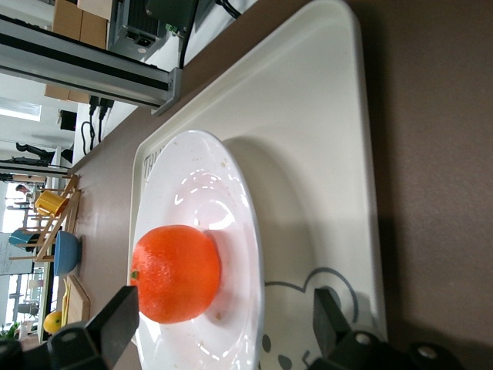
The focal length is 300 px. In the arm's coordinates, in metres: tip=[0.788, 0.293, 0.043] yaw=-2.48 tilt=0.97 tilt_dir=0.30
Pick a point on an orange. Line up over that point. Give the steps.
Orange: pixel (175, 273)
Spot straight below the gripper: (282, 287)
Error right in the image ≈ -0.055 m
Error up in the image ≈ 0.007 m
Image right, in the arm's axes = (cos(yaw), sin(yaw)) = (cos(-2.48), sin(-2.48)) = (-0.789, -0.614)
Image up, in the arm's axes = (-sin(yaw), cos(yaw)) = (0.614, -0.789)
Move = error right × image right + error up × image up = -0.055 × (-0.789, -0.614) + 0.007 × (0.614, -0.789) = (0.048, 0.028) m
New position = tip + move = (0.788, 0.293) + (0.048, 0.028) = (0.836, 0.321) m
Length of the move = √(0.048² + 0.028²) = 0.056 m
Lined up before the move (within 0.02 m)? 0.056 ≥ 0.02, so no
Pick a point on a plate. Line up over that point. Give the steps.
Plate: pixel (196, 188)
Spot straight below the gripper: (282, 287)
Error right in the image ≈ -0.088 m
Error up in the image ≈ 0.075 m
Image right, in the arm's axes = (cos(yaw), sin(yaw)) = (cos(-2.48), sin(-2.48)) = (-0.789, -0.614)
Image up, in the arm's axes = (-sin(yaw), cos(yaw)) = (0.614, -0.789)
Move = error right × image right + error up × image up = -0.088 × (-0.789, -0.614) + 0.075 × (0.614, -0.789) = (0.115, -0.005) m
New position = tip + move = (0.788, 0.293) + (0.115, -0.005) = (0.903, 0.288) m
Length of the move = √(0.115² + (-0.005)²) = 0.115 m
Lined up before the move (within 0.02 m)? 0.115 ≥ 0.02, so no
